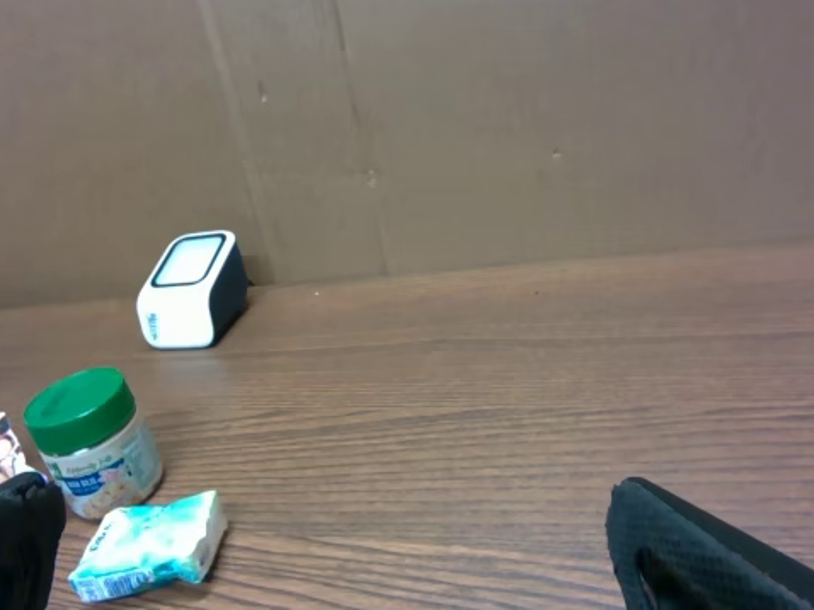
> Which gripper side, left or right, should face the green-lidded jar for a sideways push, as the camera sees it?
left
> Counting pixel columns from the left edge, does the green-lidded jar come before the middle column?
yes
> If the photo were flipped upside down, which of the green-lidded jar or the small teal packet at 155,542 would end up nearer the top edge?
the small teal packet
> If the robot must leave behind whichever item appears nearer the bottom of the photo, which of the small teal packet at 155,542 or the green-lidded jar does it take?
the green-lidded jar
